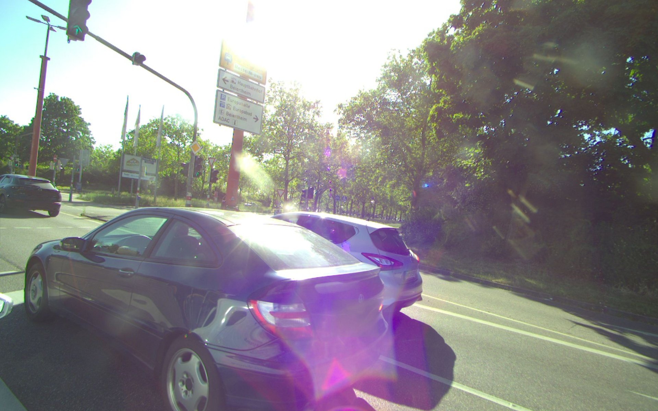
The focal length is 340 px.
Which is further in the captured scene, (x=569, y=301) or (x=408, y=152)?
(x=408, y=152)

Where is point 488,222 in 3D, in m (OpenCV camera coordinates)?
(7.10, 0.35, 15.24)

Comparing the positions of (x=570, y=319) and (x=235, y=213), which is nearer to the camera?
(x=235, y=213)

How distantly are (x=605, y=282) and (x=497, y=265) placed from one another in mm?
3163

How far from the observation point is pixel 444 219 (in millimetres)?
16106

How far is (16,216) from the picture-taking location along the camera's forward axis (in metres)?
13.1

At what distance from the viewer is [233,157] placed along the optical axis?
53.6m

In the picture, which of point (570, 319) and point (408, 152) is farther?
point (408, 152)

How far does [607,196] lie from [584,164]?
73.2 inches

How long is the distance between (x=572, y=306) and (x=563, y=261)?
3.17m

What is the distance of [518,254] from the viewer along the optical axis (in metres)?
13.2

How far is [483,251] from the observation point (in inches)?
538

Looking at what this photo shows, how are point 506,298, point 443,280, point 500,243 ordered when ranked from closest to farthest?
point 506,298 → point 443,280 → point 500,243

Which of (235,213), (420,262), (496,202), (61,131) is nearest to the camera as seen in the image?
(235,213)

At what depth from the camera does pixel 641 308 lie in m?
8.51

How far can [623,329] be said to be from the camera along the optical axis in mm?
6897

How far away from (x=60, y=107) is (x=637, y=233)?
70097mm

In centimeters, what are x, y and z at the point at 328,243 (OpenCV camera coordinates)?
(-1, 22, 268)

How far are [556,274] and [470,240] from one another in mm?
3982

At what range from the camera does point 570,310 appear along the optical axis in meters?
8.25

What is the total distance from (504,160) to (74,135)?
62937mm

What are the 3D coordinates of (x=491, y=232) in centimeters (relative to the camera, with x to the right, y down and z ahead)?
(703, 75, 1473)

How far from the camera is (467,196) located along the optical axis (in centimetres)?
1881
